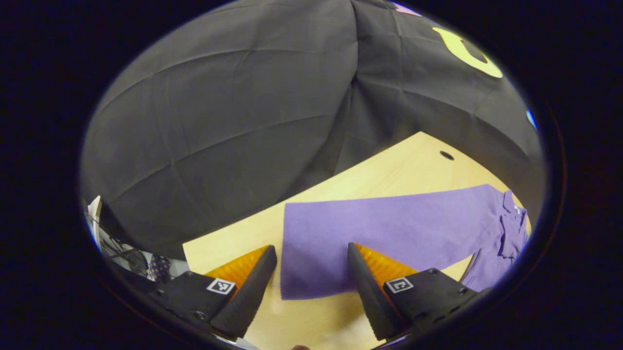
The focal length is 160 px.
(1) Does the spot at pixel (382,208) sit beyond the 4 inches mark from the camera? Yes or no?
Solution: Yes
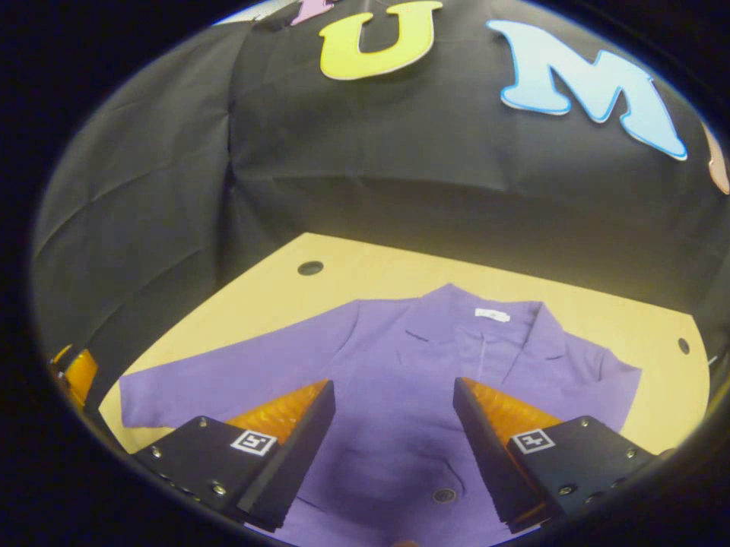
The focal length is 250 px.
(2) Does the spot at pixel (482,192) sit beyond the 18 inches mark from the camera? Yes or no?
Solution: No
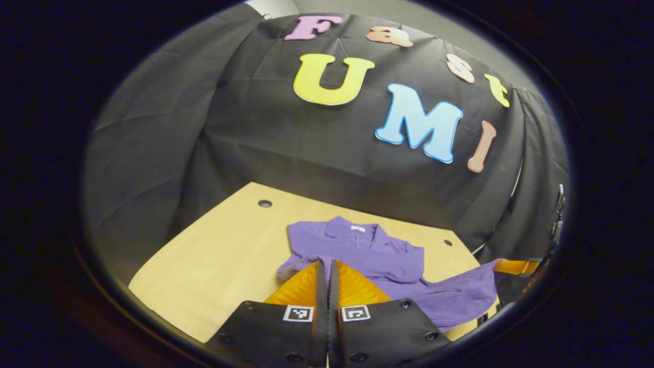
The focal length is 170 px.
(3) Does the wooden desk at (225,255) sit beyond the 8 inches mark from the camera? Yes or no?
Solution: Yes
